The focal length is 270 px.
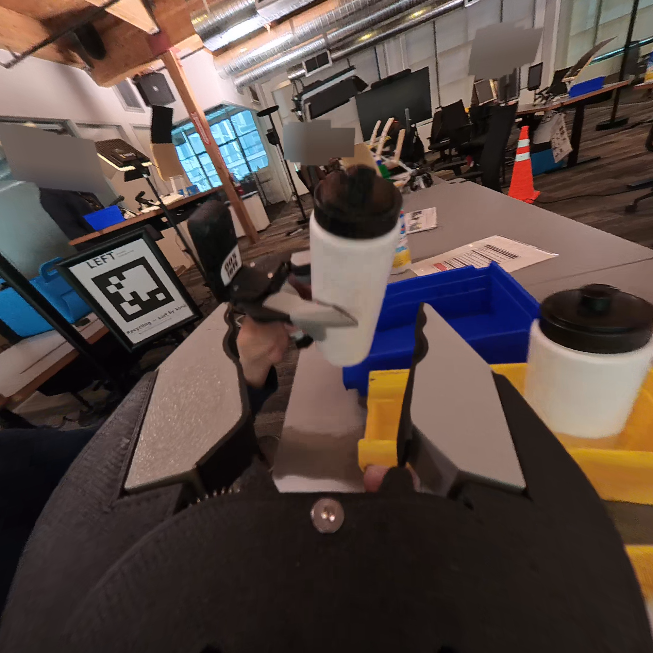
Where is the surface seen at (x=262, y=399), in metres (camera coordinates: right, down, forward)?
(-0.092, 0.104, 0.391)

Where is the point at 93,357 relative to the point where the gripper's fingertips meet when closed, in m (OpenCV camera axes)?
(-0.996, 0.149, 1.020)

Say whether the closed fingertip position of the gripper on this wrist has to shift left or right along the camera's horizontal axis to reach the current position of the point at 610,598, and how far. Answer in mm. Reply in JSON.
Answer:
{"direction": "right", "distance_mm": 46}

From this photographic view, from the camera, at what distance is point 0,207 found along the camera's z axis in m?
2.720

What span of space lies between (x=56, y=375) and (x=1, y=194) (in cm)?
298.8

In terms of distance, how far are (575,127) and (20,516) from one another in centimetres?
505.7

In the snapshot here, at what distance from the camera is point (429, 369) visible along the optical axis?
9.0cm

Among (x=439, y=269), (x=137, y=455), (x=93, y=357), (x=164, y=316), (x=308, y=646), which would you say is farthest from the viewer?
(x=93, y=357)

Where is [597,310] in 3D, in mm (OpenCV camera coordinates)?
(197, -12, 199)

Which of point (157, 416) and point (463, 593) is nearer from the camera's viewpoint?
point (463, 593)

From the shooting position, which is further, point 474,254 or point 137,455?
point 474,254

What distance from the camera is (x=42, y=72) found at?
3.408 m

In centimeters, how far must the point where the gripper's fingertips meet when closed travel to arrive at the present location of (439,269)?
69.4

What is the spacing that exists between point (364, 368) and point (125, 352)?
1492 mm

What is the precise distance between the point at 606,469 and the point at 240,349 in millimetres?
373

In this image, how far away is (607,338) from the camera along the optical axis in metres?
0.186

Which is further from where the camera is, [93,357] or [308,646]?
[93,357]

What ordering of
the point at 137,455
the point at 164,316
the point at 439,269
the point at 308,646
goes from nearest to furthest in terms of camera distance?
the point at 308,646
the point at 137,455
the point at 439,269
the point at 164,316

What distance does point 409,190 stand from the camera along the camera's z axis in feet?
5.949

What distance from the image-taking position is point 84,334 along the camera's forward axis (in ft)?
4.210

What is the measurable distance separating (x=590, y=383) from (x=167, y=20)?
5.966 m

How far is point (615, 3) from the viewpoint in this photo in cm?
474.2

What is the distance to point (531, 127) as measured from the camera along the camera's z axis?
3947 mm

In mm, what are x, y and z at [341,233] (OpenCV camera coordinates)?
(11, -66, 195)

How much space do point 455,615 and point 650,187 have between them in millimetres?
3876

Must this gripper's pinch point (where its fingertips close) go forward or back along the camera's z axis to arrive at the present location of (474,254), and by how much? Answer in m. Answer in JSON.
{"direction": "forward", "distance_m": 0.612}

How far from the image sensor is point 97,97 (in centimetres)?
410.1
